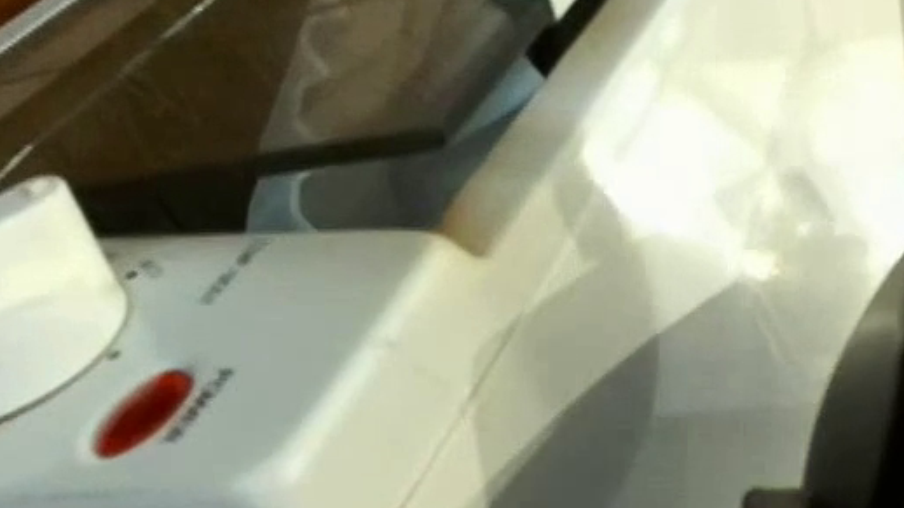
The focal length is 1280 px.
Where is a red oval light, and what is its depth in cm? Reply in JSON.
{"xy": [152, 402], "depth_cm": 16.2}
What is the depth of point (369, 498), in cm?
15.6
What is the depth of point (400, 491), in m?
0.162
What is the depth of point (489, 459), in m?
0.181
